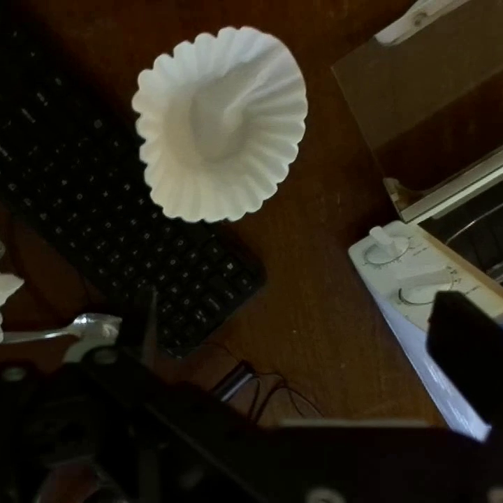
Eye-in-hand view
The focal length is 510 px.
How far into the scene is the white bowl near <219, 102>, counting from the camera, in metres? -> ~0.473 m
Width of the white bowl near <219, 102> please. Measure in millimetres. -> ~144 mm
